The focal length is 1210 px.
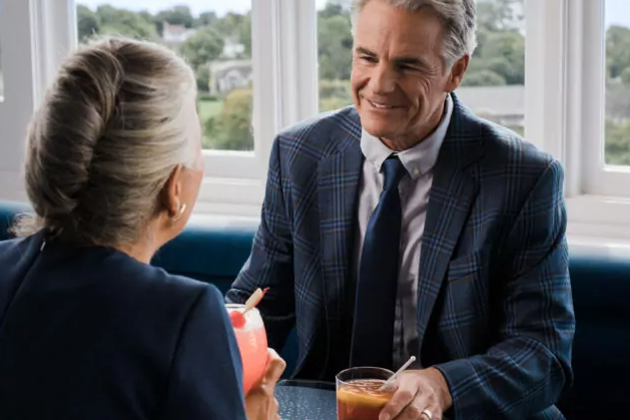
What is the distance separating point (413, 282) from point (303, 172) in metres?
0.30

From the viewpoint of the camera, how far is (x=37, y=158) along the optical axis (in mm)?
1294

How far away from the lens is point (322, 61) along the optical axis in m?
3.27

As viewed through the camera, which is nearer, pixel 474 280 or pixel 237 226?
pixel 474 280

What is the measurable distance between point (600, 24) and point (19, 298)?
1.97m

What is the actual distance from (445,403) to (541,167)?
47 centimetres

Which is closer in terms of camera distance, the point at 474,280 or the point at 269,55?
the point at 474,280

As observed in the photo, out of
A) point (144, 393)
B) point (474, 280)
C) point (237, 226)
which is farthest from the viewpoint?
point (237, 226)

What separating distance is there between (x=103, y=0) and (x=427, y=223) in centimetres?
171

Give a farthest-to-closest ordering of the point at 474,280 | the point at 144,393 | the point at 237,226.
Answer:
the point at 237,226 → the point at 474,280 → the point at 144,393

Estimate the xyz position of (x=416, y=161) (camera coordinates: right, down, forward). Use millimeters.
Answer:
(185, -88, 2222)

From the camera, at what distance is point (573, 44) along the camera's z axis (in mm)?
2891

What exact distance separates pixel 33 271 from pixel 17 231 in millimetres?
129

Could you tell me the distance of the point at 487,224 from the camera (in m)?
2.14

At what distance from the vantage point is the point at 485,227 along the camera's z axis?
214 centimetres

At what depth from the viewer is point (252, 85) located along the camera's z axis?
3.33 metres

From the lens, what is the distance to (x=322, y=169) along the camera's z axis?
2.29 m

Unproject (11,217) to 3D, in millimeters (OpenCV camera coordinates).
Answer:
(-819, 19, 3261)

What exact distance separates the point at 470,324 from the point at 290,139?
0.51 m

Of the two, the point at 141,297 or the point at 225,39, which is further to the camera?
the point at 225,39

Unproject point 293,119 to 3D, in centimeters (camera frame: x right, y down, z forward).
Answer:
(-6, -25, 329)

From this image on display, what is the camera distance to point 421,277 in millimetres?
2152

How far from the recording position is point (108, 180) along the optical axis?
1291mm
